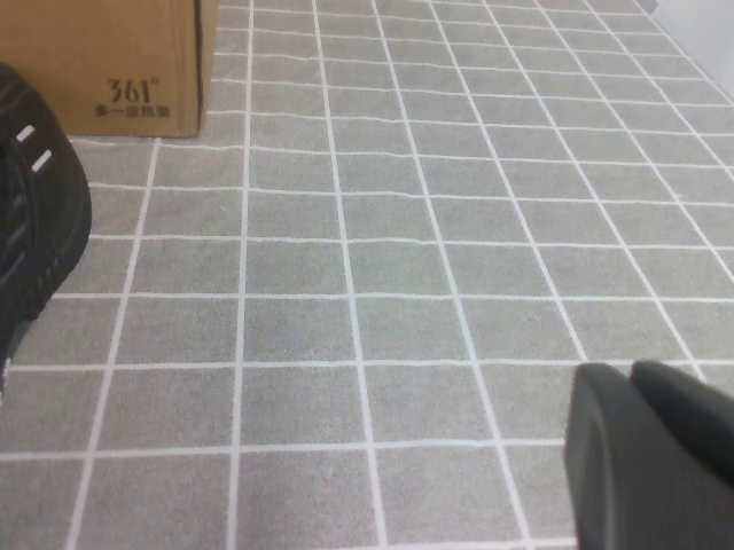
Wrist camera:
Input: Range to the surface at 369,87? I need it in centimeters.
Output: around 45 centimeters
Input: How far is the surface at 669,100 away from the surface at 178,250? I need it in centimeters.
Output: around 36 centimeters
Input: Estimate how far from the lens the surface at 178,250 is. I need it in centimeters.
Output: around 32 centimeters
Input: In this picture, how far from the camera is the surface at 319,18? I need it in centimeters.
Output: around 52 centimeters
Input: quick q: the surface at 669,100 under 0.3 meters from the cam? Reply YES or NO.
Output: NO
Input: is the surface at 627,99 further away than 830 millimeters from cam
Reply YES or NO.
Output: NO
